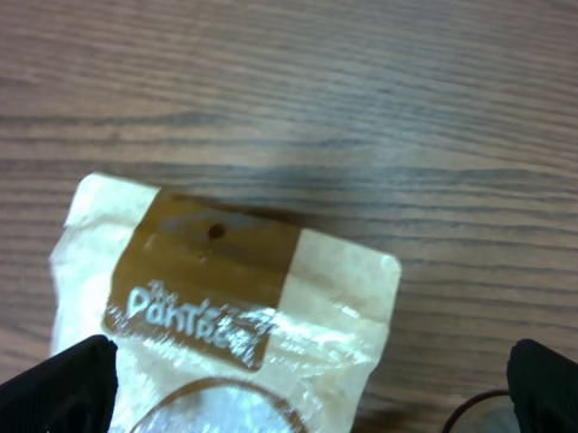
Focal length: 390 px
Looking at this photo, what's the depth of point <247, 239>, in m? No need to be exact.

I'd estimate 0.16 metres.

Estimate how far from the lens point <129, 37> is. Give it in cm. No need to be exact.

19 centimetres, roughly.

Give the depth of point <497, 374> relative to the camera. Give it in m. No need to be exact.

Looks like 0.19 metres.

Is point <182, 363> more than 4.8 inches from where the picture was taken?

yes

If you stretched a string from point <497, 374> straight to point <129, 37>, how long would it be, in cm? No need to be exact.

~25 centimetres

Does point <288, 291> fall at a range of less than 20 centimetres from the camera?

yes

